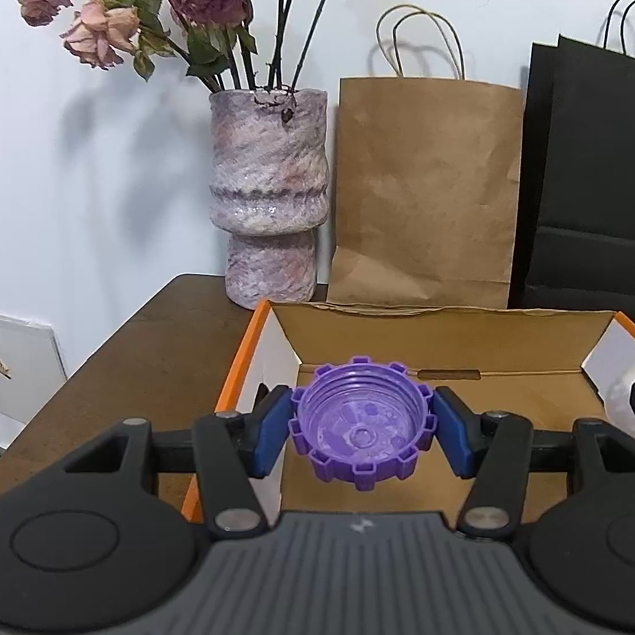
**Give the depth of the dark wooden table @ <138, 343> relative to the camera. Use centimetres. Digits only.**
39.2

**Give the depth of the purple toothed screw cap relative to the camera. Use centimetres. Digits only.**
14.7

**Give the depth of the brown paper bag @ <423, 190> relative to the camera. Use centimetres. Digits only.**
44.4

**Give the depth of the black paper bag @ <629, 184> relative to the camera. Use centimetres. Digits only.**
37.6

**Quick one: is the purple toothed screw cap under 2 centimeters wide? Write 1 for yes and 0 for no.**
0

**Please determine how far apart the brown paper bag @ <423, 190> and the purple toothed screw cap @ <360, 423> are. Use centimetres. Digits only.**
34.1

